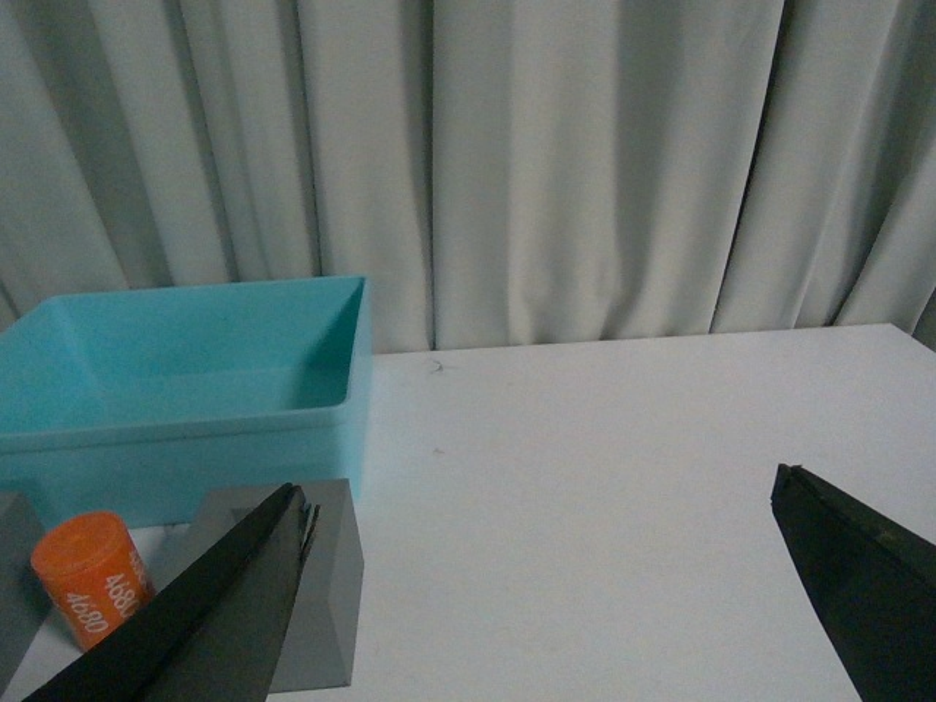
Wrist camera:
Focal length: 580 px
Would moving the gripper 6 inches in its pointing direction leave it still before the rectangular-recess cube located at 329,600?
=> No.
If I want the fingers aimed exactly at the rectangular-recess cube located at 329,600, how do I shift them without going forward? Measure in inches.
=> 3.1 inches left; 7.3 inches down.
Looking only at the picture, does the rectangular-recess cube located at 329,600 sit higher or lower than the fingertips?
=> Lower.
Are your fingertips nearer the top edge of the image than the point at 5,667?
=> Yes.
